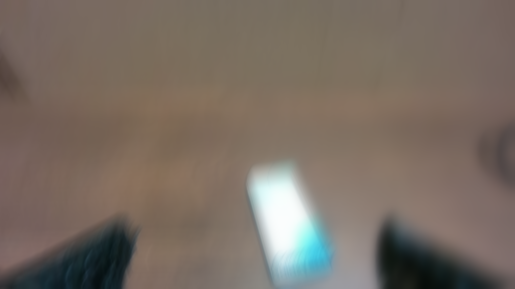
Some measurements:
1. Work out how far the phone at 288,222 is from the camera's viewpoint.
34.0 centimetres
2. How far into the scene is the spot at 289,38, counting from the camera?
54.7 centimetres
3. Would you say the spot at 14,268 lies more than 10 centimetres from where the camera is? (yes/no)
yes
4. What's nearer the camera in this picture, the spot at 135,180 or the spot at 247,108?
the spot at 135,180
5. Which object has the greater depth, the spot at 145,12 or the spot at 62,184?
the spot at 145,12
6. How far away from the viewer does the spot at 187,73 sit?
58.4 centimetres
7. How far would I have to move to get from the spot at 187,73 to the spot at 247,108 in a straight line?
16.0 centimetres
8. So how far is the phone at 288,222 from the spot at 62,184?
34.4 centimetres
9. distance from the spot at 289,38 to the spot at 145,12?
29.0 centimetres
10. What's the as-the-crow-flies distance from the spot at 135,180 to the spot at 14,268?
16.3 centimetres
